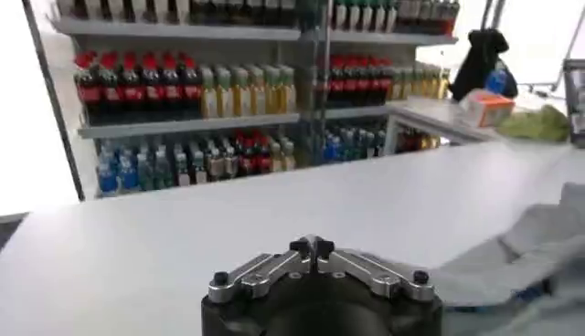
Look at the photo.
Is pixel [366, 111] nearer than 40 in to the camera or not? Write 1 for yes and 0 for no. 0
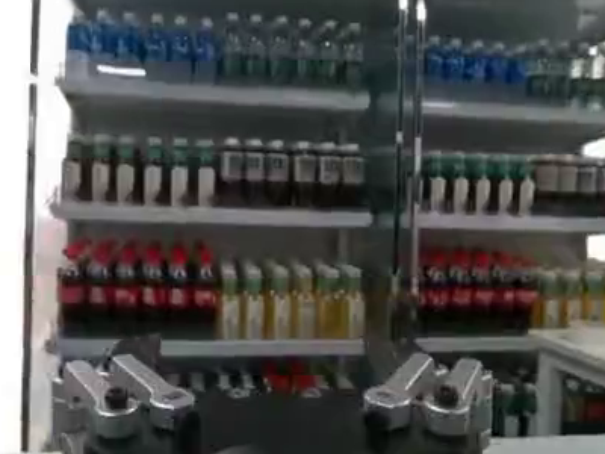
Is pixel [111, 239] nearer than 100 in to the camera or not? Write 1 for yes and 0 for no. 1
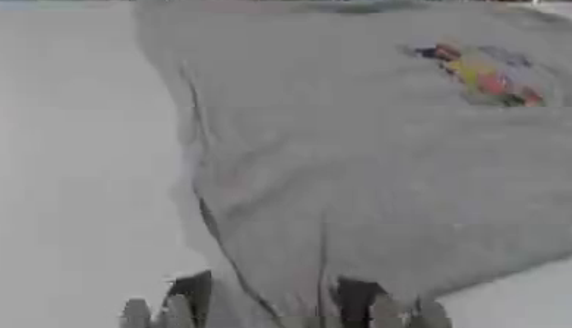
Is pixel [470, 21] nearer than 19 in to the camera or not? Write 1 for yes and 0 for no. 0
